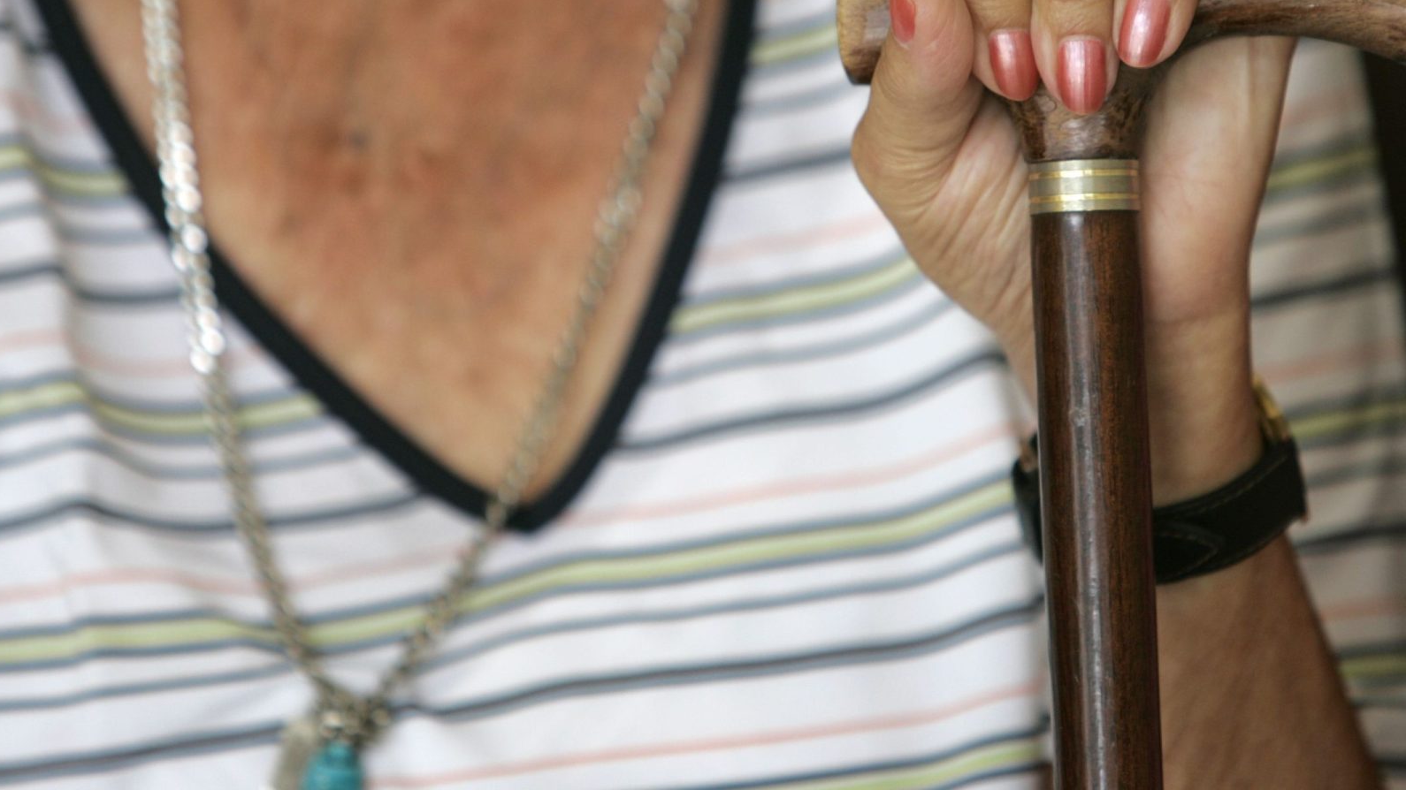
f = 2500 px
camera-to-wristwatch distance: 52.0 cm.
